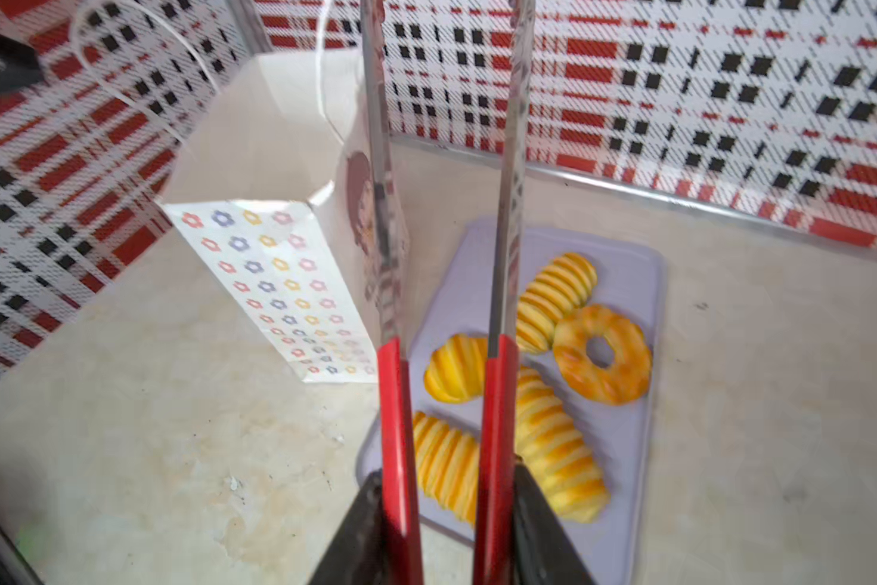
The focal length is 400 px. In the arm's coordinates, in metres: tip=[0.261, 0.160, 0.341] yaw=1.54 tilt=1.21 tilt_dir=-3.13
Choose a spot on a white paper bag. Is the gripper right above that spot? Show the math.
White paper bag: pixel (274, 261)
Going straight down, the gripper lands at: (442, 501)
Gap right in the image ≈ -0.147 m
Gap up in the image ≈ 0.195 m
Image right, in the arm's axes = (cos(yaw), sin(yaw)) = (cos(1.54), sin(1.54)) = (0.031, 1.000)
Image up, in the arm's axes = (-sin(yaw), cos(yaw)) = (-1.000, 0.031)
Move = gap right × image right + gap up × image up = -0.147 × (0.031, 1.000) + 0.195 × (-1.000, 0.031) = (-0.200, -0.141) m
Goal = tip + move = (0.261, 0.160) + (-0.200, -0.141) = (0.061, 0.019) m
Length of the move = √((-0.200)² + (-0.141)²) = 0.245 m
Lined up (within 0.02 m)? 0.245 ≥ 0.02, so no
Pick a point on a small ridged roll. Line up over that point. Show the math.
Small ridged roll: pixel (560, 289)
Going straight down, the gripper lands at: (442, 501)
Gap right in the image ≈ 0.105 m
Gap up in the image ≈ 0.274 m
Image right, in the arm's axes = (cos(yaw), sin(yaw)) = (cos(1.54), sin(1.54)) = (0.031, 1.000)
Image up, in the arm's axes = (-sin(yaw), cos(yaw)) = (-1.000, 0.031)
Move = gap right × image right + gap up × image up = 0.105 × (0.031, 1.000) + 0.274 × (-1.000, 0.031) = (-0.271, 0.113) m
Goal = tip + move = (0.261, 0.160) + (-0.271, 0.113) = (-0.010, 0.273) m
Length of the move = √((-0.271)² + 0.113²) = 0.294 m
Lined up to begin with (within 0.02 m)? 0.294 ≥ 0.02, so no
